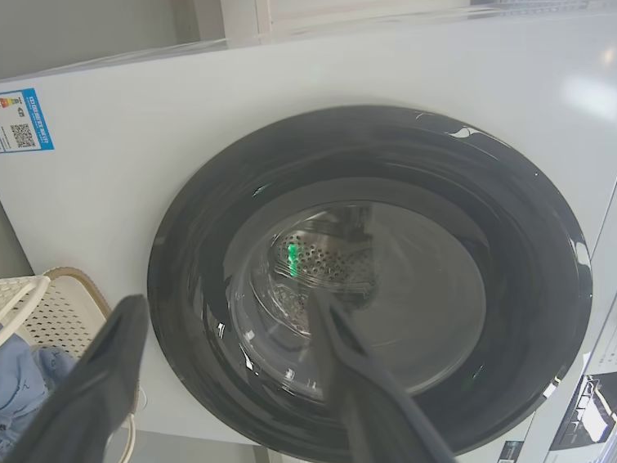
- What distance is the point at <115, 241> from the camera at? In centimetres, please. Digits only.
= 45
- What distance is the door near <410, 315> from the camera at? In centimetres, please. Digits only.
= 51
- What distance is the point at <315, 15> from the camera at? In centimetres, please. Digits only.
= 89
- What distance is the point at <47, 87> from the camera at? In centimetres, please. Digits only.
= 37
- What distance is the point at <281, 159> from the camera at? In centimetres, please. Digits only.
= 37
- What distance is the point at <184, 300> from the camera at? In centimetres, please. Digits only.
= 45
